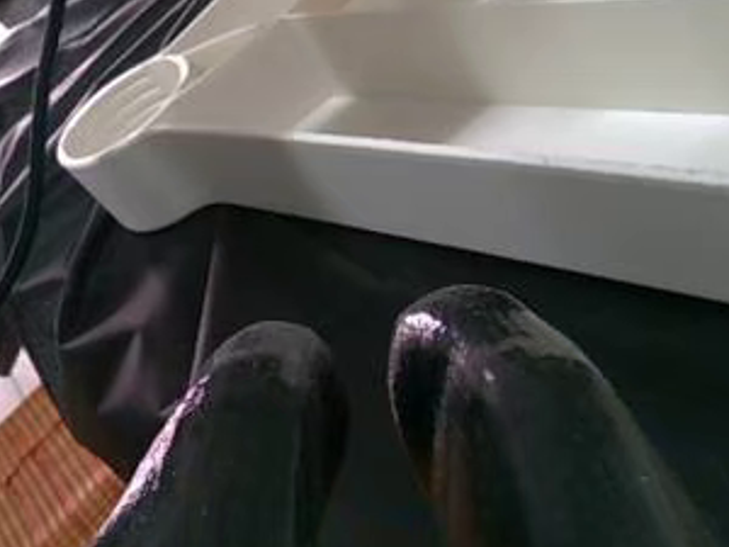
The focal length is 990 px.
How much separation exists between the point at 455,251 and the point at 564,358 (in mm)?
165

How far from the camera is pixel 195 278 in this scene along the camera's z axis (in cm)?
30.5

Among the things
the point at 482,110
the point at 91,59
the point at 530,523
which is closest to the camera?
the point at 530,523

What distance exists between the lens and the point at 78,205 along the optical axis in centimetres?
38.2

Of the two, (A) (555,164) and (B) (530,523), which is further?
(A) (555,164)

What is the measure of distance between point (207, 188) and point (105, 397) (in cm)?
7.3

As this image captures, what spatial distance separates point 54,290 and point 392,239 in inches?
5.97

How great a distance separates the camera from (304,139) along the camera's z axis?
23.9 centimetres

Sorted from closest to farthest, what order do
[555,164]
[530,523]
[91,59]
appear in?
[530,523], [555,164], [91,59]

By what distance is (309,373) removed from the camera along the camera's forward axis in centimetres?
8.6

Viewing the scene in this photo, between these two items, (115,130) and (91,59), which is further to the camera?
(91,59)

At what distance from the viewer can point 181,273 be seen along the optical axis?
31.2cm

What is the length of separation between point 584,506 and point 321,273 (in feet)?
0.685

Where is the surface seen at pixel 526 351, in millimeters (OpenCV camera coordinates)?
(13, 6, 81)

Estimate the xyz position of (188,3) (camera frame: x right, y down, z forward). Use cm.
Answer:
(-9.2, -14.0, 50.2)

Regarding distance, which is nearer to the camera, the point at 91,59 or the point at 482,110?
the point at 482,110

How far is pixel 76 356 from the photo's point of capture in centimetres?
31.5

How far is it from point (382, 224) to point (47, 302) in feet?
0.518

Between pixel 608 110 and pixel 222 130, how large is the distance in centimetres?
10.8

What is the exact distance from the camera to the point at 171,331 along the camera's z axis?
0.965ft

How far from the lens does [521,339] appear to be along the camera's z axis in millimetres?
83

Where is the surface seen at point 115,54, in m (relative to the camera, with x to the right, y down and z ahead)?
(-0.130, -0.113, 0.500)

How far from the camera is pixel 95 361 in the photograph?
1.008 feet
